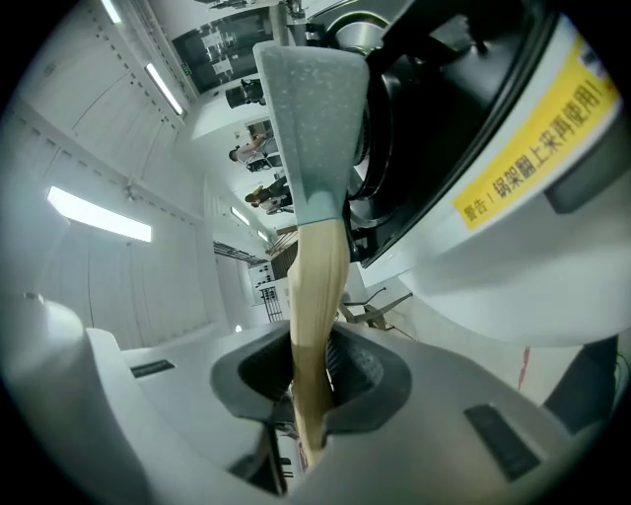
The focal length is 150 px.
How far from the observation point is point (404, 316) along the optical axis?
136.0cm

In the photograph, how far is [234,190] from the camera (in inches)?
140.59

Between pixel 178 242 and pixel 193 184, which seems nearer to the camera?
pixel 178 242

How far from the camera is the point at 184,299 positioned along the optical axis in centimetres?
180.9

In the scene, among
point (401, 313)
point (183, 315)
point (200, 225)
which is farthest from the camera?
point (200, 225)

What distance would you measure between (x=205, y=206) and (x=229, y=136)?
1471 millimetres

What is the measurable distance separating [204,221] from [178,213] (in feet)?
1.910

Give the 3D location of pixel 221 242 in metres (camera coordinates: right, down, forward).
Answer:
(-2.617, -0.197, 3.738)

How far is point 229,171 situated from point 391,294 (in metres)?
3.902

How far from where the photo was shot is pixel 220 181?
3114mm

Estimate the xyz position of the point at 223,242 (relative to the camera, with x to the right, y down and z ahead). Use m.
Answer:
(-2.590, -0.199, 3.795)

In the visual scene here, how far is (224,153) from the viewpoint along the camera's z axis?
244.9 centimetres

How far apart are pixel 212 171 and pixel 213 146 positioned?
665mm

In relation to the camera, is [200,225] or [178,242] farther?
[200,225]

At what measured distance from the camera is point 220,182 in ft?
10.319

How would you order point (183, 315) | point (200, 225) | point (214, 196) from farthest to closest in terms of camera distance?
point (214, 196) > point (200, 225) > point (183, 315)

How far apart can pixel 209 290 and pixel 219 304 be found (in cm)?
30.9

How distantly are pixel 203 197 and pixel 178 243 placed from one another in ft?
3.892

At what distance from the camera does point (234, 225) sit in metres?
4.238

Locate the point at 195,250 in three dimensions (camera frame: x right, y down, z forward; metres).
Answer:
(-2.273, 0.014, 2.388)

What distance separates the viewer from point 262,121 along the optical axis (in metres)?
2.111

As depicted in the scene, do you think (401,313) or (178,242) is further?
(178,242)

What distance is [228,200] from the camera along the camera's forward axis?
3.825 m
